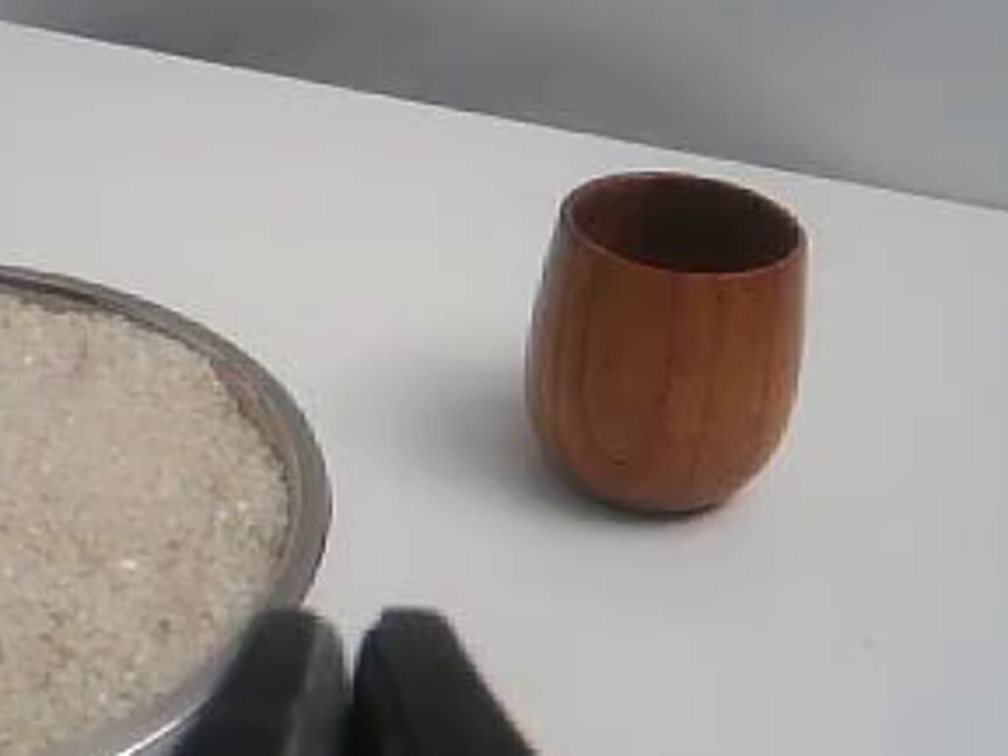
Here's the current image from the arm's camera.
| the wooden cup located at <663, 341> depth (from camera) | 44cm |
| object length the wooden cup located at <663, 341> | 10cm |
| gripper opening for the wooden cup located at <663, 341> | 7cm |
